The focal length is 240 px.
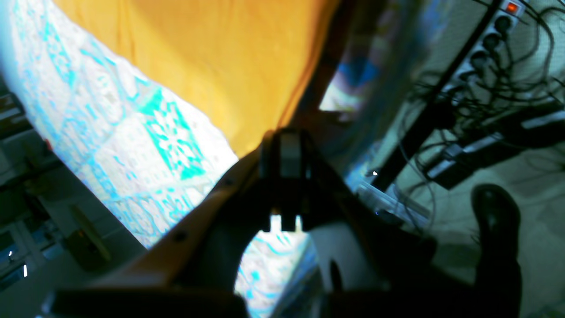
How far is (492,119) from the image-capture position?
646mm

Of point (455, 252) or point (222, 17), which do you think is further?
point (455, 252)

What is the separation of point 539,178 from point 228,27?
917mm

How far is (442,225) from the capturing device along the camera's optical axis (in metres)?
0.860

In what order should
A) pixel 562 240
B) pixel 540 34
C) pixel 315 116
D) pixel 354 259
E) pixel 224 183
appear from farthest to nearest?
1. pixel 562 240
2. pixel 540 34
3. pixel 315 116
4. pixel 224 183
5. pixel 354 259

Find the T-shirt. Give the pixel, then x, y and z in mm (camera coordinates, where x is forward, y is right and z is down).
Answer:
(211, 57), at (142, -45, -62)

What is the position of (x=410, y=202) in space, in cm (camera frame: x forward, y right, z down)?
(88.5, 46.0, 15.2)

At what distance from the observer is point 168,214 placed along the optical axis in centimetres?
34.1

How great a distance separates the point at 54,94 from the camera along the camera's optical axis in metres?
0.425

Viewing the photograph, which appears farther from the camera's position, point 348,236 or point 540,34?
point 540,34

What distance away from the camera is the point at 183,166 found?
0.815ft

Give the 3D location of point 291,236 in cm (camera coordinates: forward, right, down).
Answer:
(19.0, 0.4, 5.9)

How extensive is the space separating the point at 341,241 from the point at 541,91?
0.808 m

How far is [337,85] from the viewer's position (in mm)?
109

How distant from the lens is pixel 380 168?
0.890 metres

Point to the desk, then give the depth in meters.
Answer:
(133, 145), 0.307 meters

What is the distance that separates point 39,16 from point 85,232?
199.1cm

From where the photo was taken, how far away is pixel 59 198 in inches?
85.58

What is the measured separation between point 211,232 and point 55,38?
40.8 centimetres
